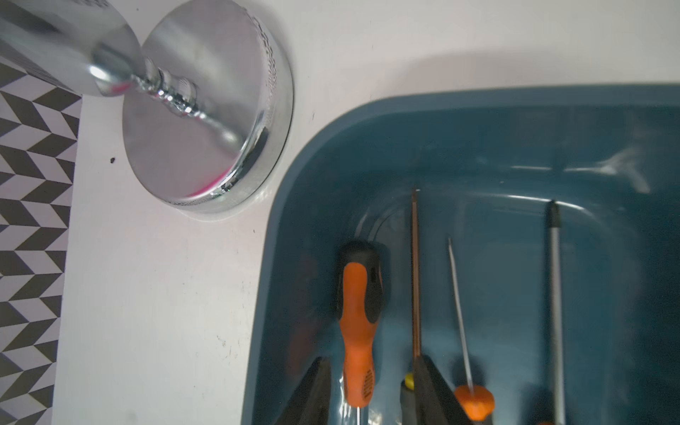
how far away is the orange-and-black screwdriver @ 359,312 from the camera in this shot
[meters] Approx. 0.124 meters.
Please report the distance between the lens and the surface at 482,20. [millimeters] Approx. 139 millimeters.
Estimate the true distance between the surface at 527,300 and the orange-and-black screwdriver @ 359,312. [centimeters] Approx. 8.5 centimeters.
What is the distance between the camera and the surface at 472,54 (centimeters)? Approx. 14.0 centimeters.
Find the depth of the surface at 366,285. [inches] Approx. 4.9 inches.
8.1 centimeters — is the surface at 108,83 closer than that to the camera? Nope.
